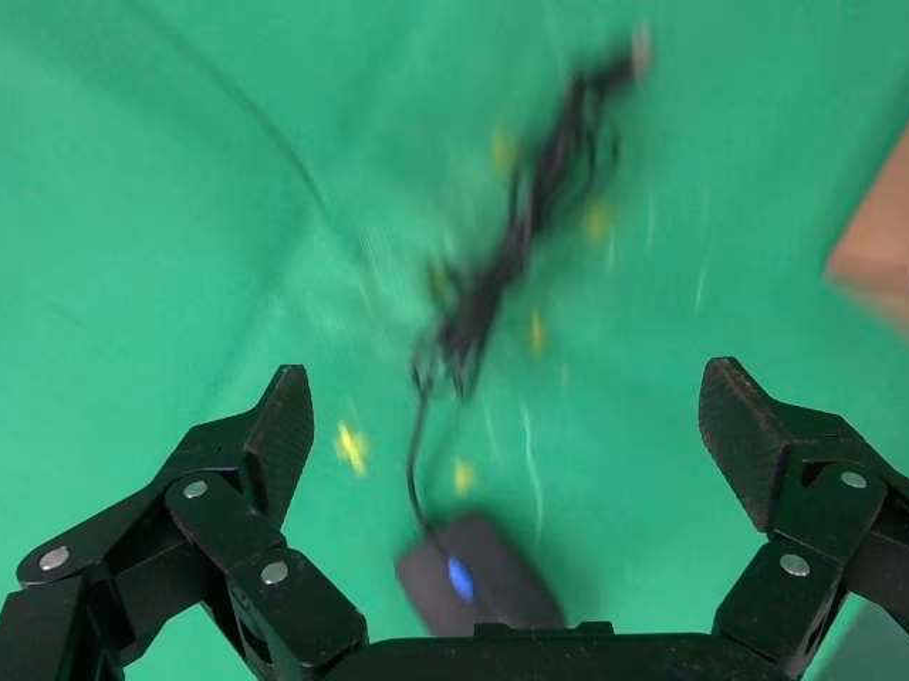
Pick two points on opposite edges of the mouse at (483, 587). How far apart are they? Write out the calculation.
Actual size ~ 6.1 cm
Endpoints: (428, 628), (524, 558)
Size in pixels = sqrt((524 - 428)**2 + (628 - 558)**2) = 119 px
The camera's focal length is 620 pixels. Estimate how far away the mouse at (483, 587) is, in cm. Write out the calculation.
Depth = focal length * actual size / size in pixels = 620 * 6.1 / 119 = 31.8 cm
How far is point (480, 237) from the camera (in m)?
0.278
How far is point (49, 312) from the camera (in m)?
0.238
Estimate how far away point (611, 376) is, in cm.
31.9
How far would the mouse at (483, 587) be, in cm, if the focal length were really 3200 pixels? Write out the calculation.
Depth = focal length * actual size / size in pixels = 3200 * 6.1 / 119 = 164.0 cm
